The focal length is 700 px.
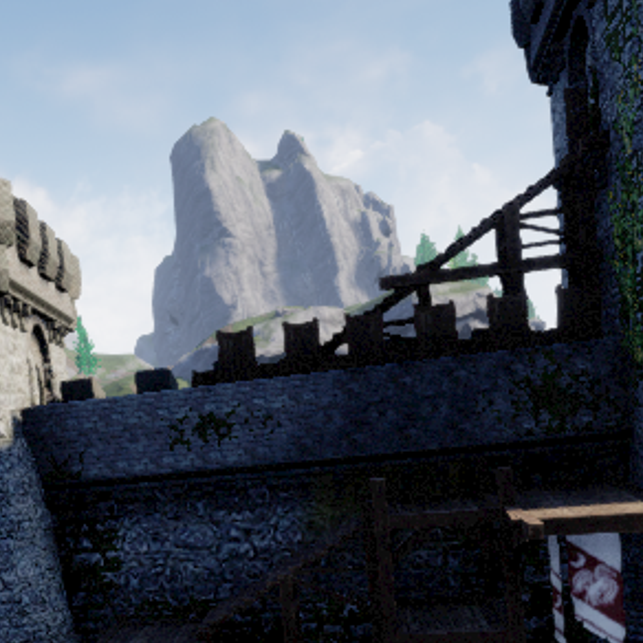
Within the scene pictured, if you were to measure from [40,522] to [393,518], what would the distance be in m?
10.6

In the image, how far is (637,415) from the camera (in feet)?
66.3

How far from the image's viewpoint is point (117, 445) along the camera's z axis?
21.2 m

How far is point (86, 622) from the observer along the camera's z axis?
68.9 feet

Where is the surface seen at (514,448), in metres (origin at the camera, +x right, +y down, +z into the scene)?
(5.33, 3.79, 20.96)

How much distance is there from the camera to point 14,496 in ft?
63.4

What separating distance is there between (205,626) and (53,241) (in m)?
15.4

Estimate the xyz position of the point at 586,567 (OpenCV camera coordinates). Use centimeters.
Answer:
(579, 556, 1604)

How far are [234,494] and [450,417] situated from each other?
6802 mm

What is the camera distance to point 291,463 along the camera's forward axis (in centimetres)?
2093

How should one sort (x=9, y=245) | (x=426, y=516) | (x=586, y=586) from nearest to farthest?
(x=586, y=586), (x=426, y=516), (x=9, y=245)

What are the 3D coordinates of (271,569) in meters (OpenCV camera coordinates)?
(-1.41, 7.12, 19.29)

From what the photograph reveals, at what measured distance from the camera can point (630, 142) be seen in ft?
66.1

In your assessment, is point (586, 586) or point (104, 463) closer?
point (586, 586)

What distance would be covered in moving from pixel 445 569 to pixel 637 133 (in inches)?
482

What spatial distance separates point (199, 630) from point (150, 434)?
6.32 m

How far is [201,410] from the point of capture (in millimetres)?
21216

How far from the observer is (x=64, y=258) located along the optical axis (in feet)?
90.1

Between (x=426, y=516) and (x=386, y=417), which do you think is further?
(x=386, y=417)

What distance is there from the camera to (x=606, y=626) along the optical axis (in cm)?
1589

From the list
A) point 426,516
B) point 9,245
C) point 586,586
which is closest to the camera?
point 586,586

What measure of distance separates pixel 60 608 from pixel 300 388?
999cm
